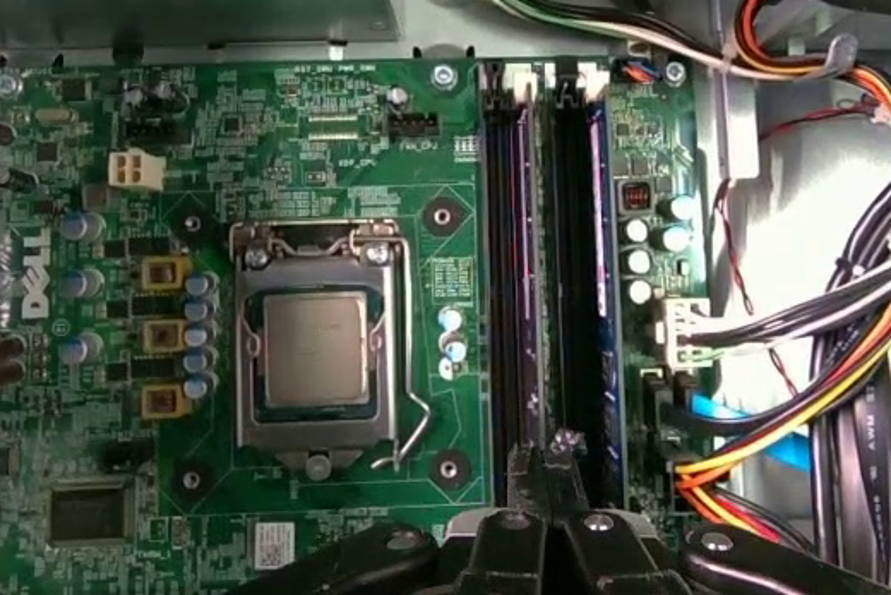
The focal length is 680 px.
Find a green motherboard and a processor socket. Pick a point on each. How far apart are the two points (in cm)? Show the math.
Green motherboard: at (232, 319), depth ~ 20.1 cm
Processor socket: at (316, 330), depth ~ 19.8 cm
Offset in the image plane ~ 2.6 cm
Depth offset = 20.1 - 19.8 = 0.3 cm
Distance = sqrt(offset in the image plane**2 + depth offset**2) = sqrt(2.6**2 + 0.3**2) = 2.6 cm
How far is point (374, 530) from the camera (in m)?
0.10
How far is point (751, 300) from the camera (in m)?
0.22
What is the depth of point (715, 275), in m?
0.22
